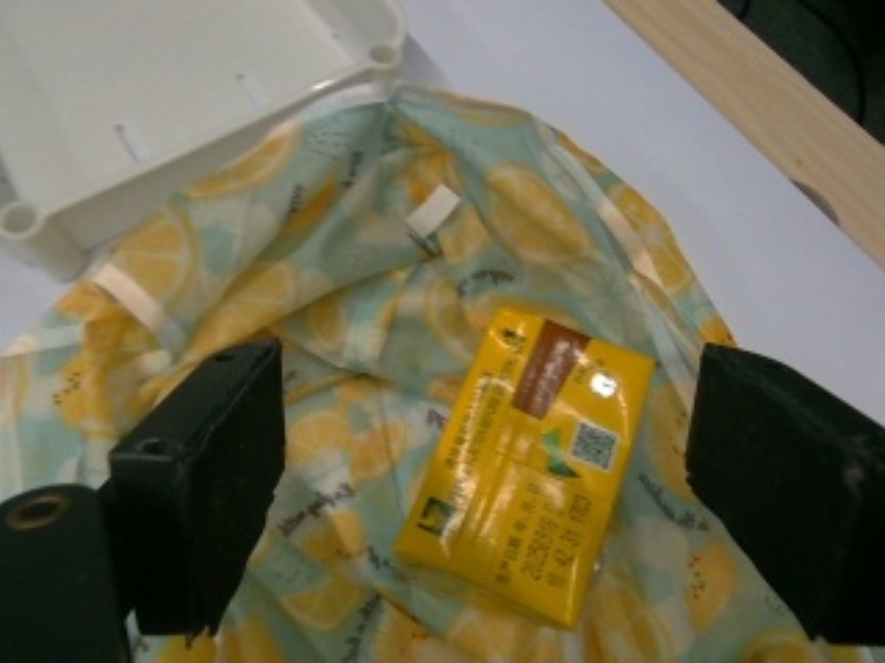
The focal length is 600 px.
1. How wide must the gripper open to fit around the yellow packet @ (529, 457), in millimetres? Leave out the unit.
39
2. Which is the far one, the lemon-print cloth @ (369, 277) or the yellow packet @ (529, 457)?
lemon-print cloth
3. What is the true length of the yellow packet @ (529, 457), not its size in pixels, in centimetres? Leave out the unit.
6.1
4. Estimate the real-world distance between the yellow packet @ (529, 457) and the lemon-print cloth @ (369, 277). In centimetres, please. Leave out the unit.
12.3
